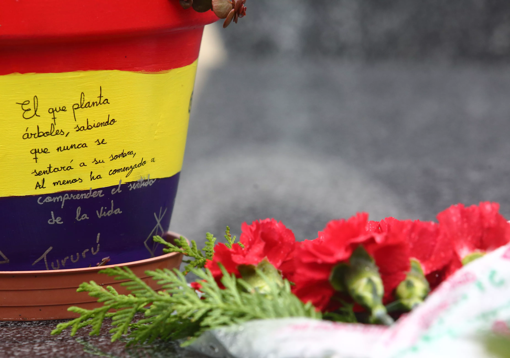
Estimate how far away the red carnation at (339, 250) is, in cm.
120.0
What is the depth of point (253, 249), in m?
1.25
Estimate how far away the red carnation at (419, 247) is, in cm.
122.5
